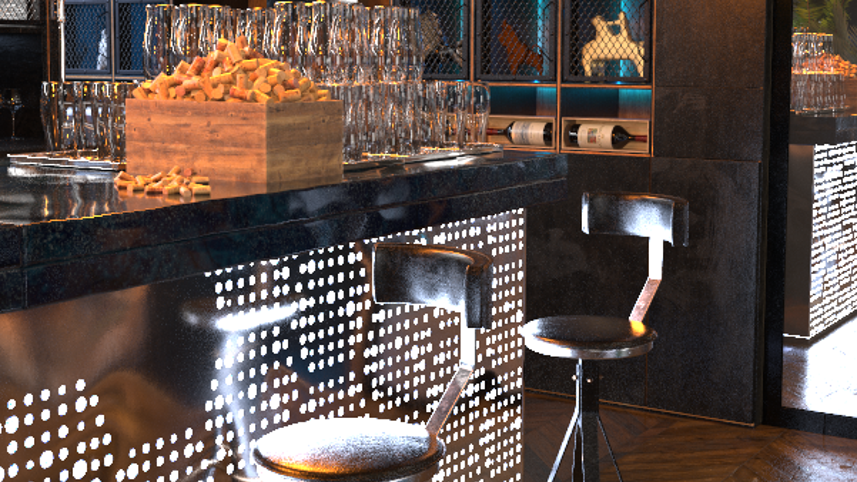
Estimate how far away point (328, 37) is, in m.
3.177
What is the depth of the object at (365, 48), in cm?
352.7
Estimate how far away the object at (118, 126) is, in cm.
321.2
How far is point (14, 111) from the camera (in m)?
5.775
